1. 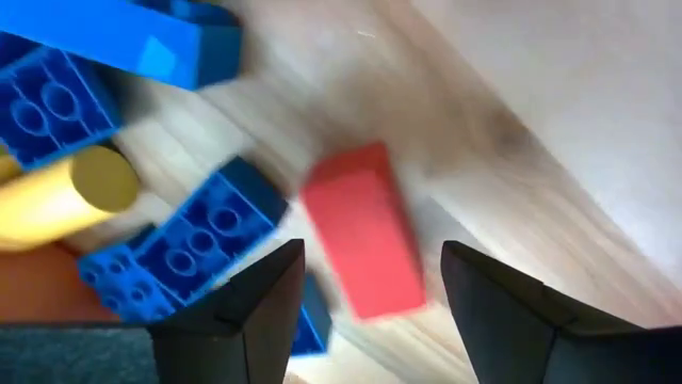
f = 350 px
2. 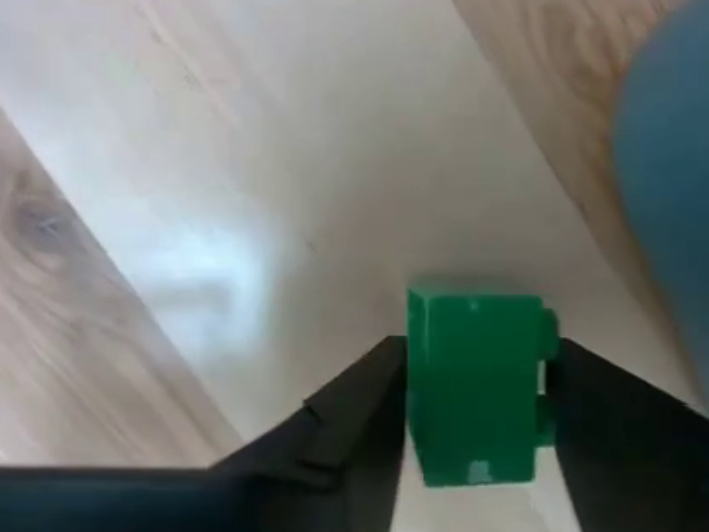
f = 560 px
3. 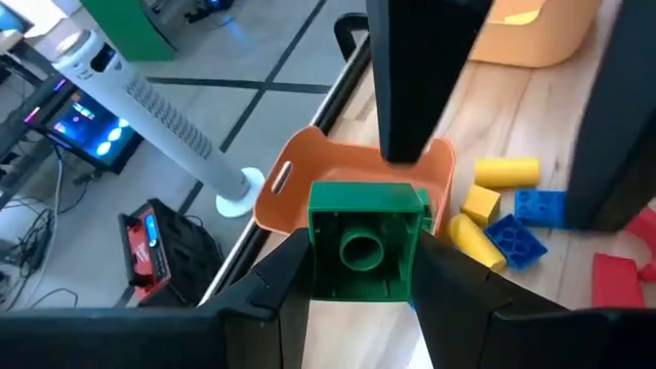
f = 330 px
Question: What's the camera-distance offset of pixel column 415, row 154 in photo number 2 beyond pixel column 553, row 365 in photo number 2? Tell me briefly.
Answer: 2.2 cm farther.

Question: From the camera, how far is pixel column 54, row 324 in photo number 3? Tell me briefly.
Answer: Pixel column 54, row 324 in photo number 3 sits about 3.5 cm away.

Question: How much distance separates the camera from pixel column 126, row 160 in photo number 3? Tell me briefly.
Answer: Pixel column 126, row 160 in photo number 3 sits about 243.4 cm away.

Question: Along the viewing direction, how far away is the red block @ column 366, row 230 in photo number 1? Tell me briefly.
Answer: Maybe 11.8 cm.

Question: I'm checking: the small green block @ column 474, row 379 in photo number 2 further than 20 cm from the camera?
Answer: No.

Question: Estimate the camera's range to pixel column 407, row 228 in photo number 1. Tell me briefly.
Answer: I'd estimate 13.6 cm.

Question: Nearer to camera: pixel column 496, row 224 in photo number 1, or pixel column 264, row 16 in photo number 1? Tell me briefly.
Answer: Pixel column 264, row 16 in photo number 1 is in front.

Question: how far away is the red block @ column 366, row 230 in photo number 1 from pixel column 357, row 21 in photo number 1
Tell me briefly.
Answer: Around 7.2 cm, point to point.

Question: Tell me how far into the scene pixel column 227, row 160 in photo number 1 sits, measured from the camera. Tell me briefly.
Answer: 14.7 cm, roughly.

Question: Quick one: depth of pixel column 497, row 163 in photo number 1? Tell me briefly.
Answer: The camera is 13.2 cm from pixel column 497, row 163 in photo number 1.

